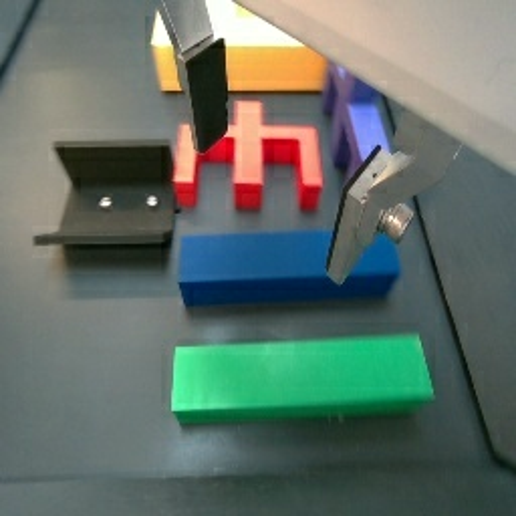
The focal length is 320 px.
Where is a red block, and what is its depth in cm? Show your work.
Pixel: (248, 144)
Opposite edges: (176, 155), (319, 155)
Size in pixels = 319 − 176 = 143 px
Physical size ≈ 15.7 cm
Distance = focal length × physical size / size in pixels = 320 × 15.7 / 143 = 35.1 cm
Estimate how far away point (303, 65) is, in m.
0.408
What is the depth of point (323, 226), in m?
0.345
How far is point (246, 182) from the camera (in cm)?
32.9
